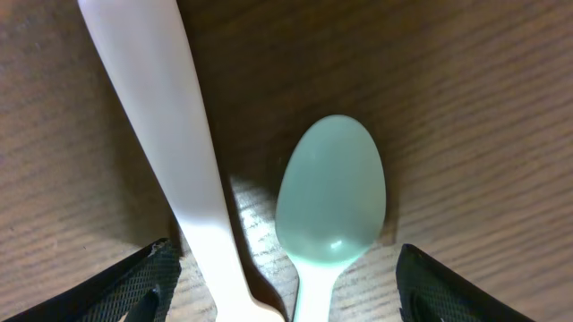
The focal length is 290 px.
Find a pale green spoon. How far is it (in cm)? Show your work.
Position in the image: (331, 206)
Edges: (276, 218), (383, 218)
Apparent size = 383 - 276 = 107 px
Real size: about 3.3 cm
Distance from the camera = focal length * real size / apparent size = 290 * 3.3 / 107 = 8.9 cm
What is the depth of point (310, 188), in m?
0.085
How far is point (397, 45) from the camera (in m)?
0.080
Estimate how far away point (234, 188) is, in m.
0.092
